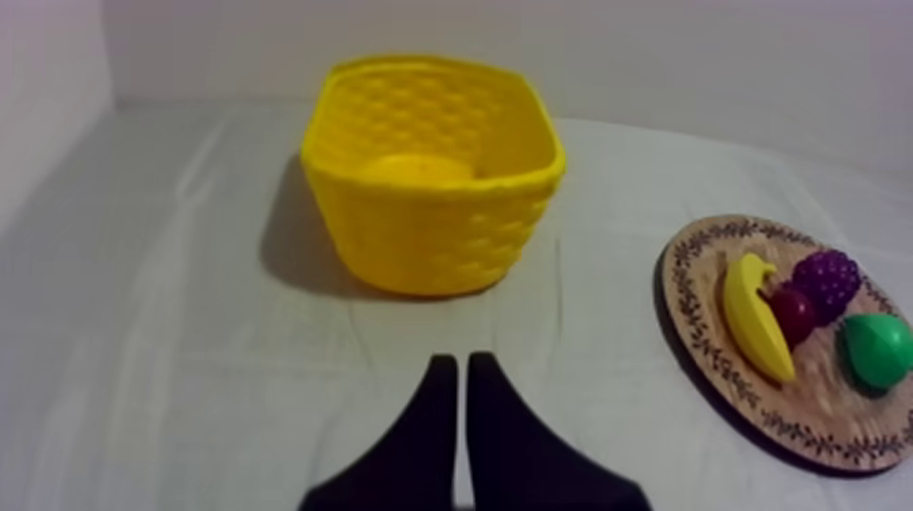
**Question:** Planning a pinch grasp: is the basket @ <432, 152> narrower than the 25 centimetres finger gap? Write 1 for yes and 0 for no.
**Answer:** 1

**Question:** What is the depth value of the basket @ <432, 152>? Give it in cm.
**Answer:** 55.5 centimetres

